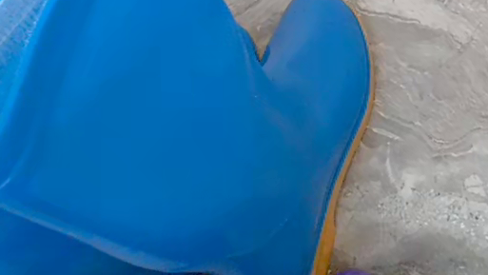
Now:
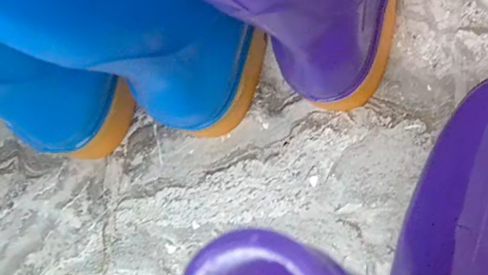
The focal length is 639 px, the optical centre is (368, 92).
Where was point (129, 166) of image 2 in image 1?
out of view
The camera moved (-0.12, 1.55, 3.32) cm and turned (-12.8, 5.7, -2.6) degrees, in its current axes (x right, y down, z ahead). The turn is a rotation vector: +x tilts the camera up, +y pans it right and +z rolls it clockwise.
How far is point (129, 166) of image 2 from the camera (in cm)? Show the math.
Same point in image 1: out of view, so can't triangulate
Depth ≈ 40.8 cm
